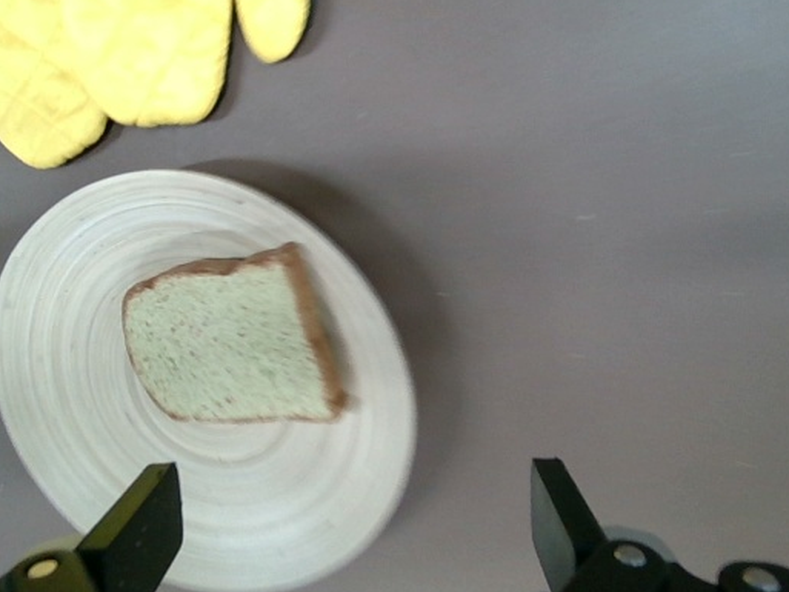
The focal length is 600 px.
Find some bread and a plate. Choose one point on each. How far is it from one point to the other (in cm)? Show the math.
Bread: pixel (226, 337), depth ≈ 37.3 cm
Plate: pixel (288, 498), depth ≈ 40.8 cm
Difference across the image ≈ 12.1 cm
Depth difference = 40.8 - 37.3 = 3.5 cm
Straight-line distance = √(difference across the image² + depth difference²) = √(12.1² + 3.5²) = 12.6 cm
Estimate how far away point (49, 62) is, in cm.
38.1
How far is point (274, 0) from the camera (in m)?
0.33
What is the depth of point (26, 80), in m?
0.39
